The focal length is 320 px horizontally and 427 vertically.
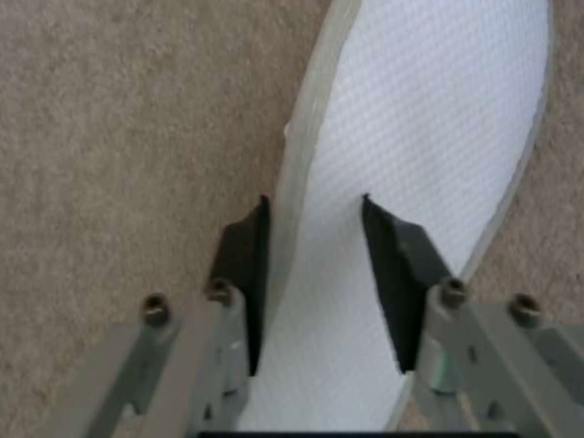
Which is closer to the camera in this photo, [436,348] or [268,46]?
[436,348]

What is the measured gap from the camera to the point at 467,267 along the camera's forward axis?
160 mm

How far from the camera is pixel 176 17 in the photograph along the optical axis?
6.50 inches

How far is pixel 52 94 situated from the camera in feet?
0.539

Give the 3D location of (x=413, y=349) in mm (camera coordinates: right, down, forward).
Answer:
(37, 30, 96)

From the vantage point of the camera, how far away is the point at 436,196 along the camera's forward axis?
15.0 centimetres

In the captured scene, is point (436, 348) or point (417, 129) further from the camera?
point (417, 129)

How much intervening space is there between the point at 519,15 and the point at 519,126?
0.038 m

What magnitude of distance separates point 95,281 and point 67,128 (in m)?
0.061

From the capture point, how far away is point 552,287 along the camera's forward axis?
0.556 feet

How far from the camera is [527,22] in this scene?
0.150m

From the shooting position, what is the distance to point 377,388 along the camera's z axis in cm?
15.4

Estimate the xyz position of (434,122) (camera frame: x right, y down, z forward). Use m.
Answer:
(0.065, -0.033, 0.145)

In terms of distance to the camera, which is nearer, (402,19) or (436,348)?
(436,348)

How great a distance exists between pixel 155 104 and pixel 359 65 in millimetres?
103

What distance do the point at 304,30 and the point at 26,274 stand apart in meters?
0.172

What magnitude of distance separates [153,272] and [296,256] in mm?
78

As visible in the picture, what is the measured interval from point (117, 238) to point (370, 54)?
139 mm

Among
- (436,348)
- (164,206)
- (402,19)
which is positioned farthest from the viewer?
(164,206)

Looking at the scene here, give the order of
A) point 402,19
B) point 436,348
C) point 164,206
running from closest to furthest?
point 436,348 < point 402,19 < point 164,206

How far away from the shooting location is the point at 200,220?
163 mm

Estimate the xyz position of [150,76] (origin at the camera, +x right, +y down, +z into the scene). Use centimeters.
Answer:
(-7.3, -5.6, 16.5)

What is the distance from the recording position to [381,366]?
15.3cm
